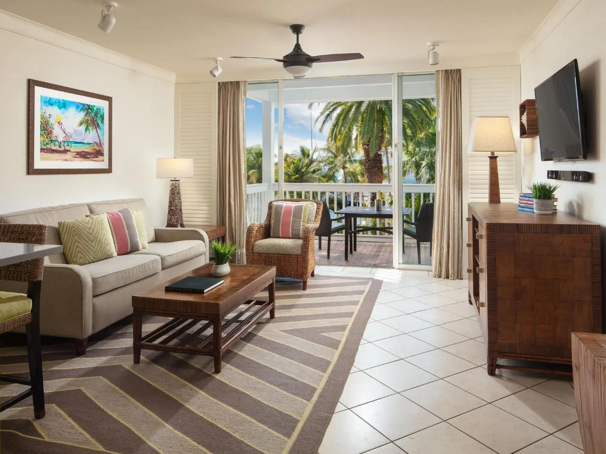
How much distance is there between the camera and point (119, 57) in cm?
512

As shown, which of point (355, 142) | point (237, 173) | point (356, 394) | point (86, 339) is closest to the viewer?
point (356, 394)

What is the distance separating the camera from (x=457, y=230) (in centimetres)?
540

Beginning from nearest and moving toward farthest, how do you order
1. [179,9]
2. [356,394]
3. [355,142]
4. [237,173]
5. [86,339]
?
1. [356,394]
2. [86,339]
3. [179,9]
4. [237,173]
5. [355,142]

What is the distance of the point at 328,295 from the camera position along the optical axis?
15.4ft

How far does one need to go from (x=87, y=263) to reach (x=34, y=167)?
1.01 meters

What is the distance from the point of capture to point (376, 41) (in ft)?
15.3

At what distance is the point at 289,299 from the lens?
14.9ft

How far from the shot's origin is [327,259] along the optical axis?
6674mm

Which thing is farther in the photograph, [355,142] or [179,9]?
[355,142]

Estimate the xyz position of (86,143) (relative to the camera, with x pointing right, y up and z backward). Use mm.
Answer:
(-2147, 831, -4644)

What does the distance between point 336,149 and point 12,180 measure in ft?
22.6

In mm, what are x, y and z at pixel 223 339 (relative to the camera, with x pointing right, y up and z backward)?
(-518, -735, -3066)

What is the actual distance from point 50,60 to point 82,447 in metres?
3.54

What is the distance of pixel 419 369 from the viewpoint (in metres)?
2.91

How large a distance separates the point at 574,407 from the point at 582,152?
1.54 m

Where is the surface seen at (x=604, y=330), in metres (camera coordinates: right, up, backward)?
(1.74, -0.60, -2.69)

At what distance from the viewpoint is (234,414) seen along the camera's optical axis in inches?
92.7

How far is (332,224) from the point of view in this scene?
7040 millimetres

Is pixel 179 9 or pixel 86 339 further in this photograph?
pixel 179 9

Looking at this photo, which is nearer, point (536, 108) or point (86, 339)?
point (86, 339)

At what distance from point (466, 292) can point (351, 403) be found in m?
2.74

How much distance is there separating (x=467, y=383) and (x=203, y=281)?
1.81 m
